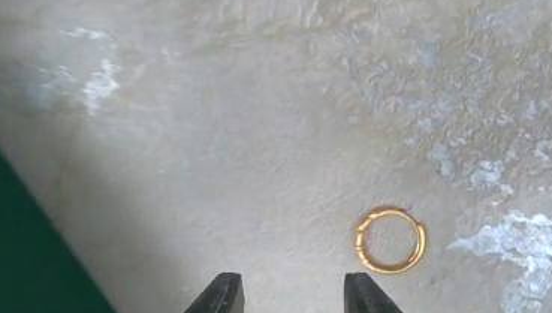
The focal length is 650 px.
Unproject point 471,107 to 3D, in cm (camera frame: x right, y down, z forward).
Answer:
(5.7, -1.4, 18.8)

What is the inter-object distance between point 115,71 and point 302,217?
72 millimetres

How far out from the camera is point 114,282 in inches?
8.45

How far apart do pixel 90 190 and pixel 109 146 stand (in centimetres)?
1.6

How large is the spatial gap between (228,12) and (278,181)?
2.03 inches

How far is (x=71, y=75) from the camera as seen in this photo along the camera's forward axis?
0.664 ft

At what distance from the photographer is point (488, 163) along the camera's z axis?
0.190 m

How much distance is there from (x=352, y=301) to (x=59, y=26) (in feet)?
0.419

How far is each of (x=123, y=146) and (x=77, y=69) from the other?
0.026 metres

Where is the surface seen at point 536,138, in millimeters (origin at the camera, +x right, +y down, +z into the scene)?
(75, -5, 187)

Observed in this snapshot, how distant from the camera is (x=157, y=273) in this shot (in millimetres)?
212

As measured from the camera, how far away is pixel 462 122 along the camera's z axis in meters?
0.189

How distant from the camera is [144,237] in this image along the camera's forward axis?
0.210 meters

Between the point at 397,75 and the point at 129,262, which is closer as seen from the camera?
the point at 397,75

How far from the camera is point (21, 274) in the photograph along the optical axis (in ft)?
0.612

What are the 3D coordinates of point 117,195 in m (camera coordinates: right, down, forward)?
(-0.050, 0.013, 0.208)

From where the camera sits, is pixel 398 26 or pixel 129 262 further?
pixel 129 262

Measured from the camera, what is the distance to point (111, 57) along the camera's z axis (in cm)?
19.9

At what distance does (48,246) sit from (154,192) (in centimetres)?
3.8

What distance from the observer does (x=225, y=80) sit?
0.196 m
